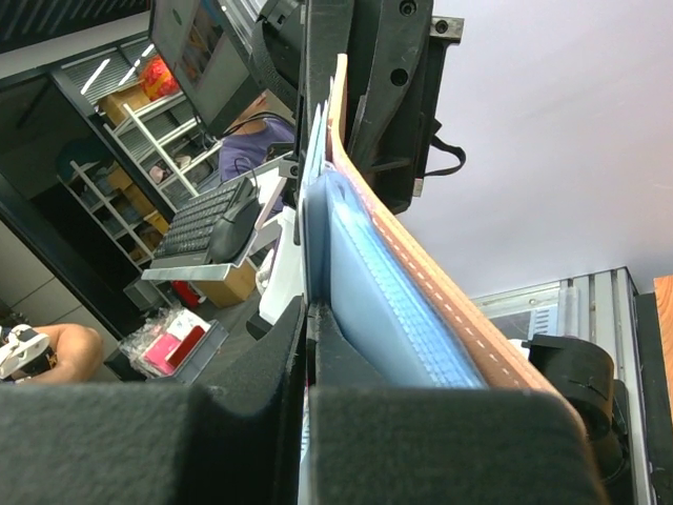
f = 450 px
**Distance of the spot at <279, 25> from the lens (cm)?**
28.6 cm

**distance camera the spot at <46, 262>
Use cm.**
358.9 cm

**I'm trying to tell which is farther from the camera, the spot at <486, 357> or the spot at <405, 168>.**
the spot at <405, 168>

